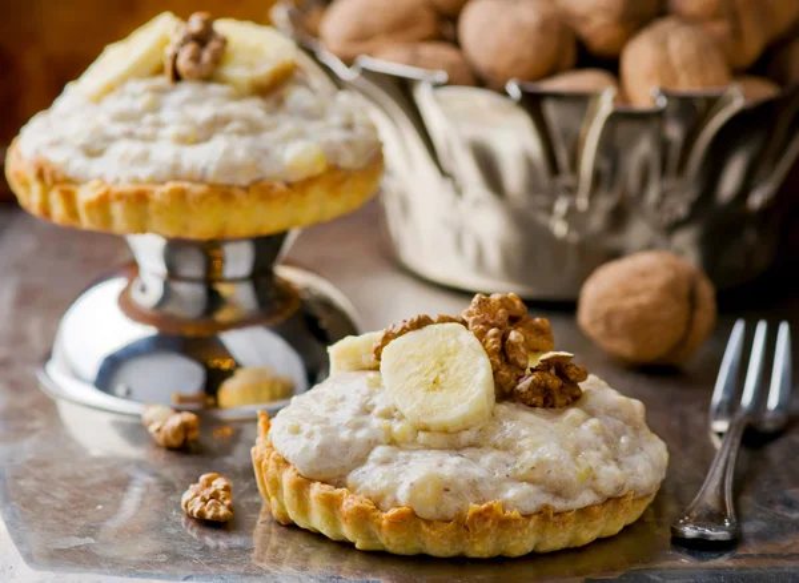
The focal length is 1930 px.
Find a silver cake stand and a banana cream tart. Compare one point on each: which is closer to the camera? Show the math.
Silver cake stand: pixel (195, 326), depth ≈ 57.7 cm
Banana cream tart: pixel (461, 442), depth ≈ 47.5 cm
Compare the depths: 47.5 < 57.7
Closer to the camera: banana cream tart
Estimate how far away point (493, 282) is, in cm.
66.3
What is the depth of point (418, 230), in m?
0.676
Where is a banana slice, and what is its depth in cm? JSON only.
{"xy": [440, 378], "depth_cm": 48.1}
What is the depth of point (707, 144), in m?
0.623
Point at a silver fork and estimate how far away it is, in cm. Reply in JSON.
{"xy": [733, 426], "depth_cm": 54.9}
